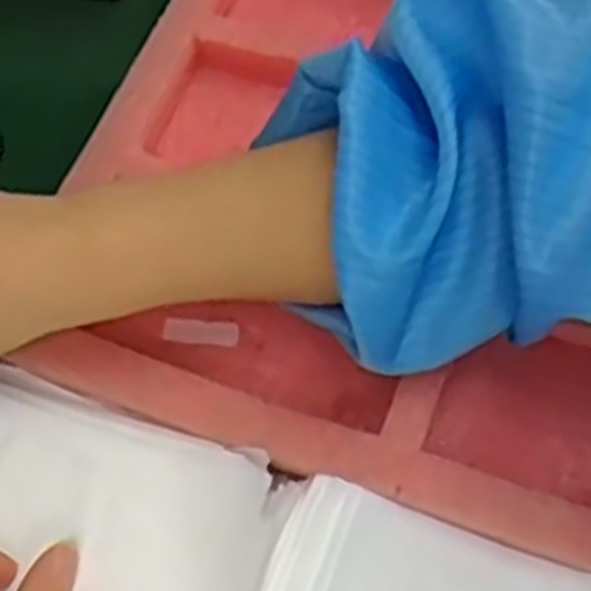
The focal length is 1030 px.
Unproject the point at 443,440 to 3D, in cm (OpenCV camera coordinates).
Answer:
(5.5, 5.4, 38.5)

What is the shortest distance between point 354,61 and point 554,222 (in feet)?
0.282

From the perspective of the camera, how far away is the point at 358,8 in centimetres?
49.2

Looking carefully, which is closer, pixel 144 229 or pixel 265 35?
pixel 144 229

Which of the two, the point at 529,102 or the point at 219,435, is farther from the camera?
the point at 219,435

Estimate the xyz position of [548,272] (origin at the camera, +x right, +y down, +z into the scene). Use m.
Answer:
(0.081, -0.007, 0.328)

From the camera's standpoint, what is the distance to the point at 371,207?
1.101ft

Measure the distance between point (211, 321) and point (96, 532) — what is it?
0.325 ft

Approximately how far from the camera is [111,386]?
383 millimetres

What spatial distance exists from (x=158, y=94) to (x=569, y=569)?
0.258 metres

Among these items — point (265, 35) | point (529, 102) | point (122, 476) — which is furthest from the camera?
point (265, 35)

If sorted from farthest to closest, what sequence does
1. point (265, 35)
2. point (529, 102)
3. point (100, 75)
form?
point (100, 75)
point (265, 35)
point (529, 102)

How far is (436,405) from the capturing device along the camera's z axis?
38.7cm

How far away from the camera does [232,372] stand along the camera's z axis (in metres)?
0.407

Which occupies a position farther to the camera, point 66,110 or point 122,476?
point 66,110

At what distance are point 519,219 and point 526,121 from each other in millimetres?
31

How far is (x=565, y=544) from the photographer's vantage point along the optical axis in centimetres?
35.0

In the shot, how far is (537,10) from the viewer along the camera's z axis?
334 millimetres

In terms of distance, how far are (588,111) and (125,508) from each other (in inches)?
8.11

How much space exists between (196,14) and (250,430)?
202mm

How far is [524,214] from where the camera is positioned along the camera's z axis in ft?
1.079

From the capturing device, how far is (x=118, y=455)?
0.370 m

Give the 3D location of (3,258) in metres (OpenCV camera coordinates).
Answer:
(-0.095, -0.012, 0.337)
